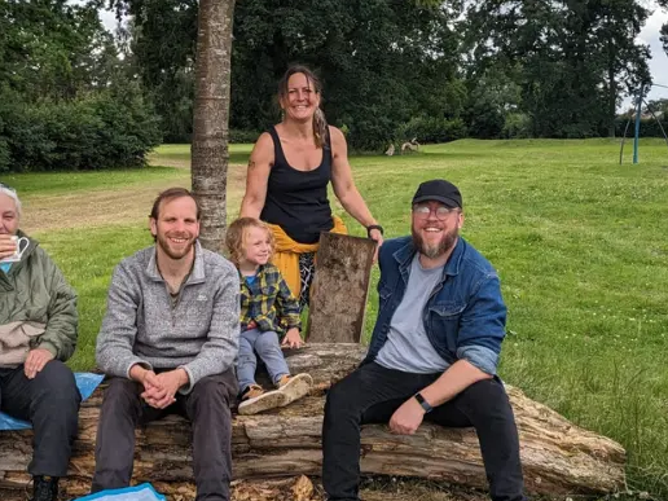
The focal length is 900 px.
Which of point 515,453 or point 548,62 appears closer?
point 515,453

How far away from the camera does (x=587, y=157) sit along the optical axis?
2938 cm

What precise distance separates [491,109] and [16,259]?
183 ft

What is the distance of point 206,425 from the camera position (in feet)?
12.6

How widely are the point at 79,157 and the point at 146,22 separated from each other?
5.54m

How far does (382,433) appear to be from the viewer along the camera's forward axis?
14.6ft

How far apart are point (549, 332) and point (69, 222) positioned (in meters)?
11.7

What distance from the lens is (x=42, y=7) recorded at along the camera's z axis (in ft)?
46.5

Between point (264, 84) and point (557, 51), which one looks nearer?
point (264, 84)

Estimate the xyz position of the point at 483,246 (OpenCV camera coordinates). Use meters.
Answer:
(2.15, -0.05, 13.13)

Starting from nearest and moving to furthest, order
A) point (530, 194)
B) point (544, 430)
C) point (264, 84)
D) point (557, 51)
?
1. point (544, 430)
2. point (530, 194)
3. point (264, 84)
4. point (557, 51)

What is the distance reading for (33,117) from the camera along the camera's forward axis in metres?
32.4

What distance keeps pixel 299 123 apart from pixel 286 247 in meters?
0.74

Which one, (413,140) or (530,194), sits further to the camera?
(413,140)

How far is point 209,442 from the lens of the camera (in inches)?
149

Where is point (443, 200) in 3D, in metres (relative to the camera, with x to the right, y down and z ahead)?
(0.50, -0.23, 4.15)

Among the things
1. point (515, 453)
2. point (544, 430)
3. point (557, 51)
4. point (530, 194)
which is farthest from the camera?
point (557, 51)

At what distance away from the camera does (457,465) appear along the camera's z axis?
4439mm

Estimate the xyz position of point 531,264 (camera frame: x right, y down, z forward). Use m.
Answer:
(2.61, 0.20, 12.11)

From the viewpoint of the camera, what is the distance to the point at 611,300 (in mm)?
10302

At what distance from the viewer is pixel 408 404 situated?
4.02 m

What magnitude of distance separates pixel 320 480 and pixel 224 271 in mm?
1170

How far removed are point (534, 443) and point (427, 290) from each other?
3.26 feet
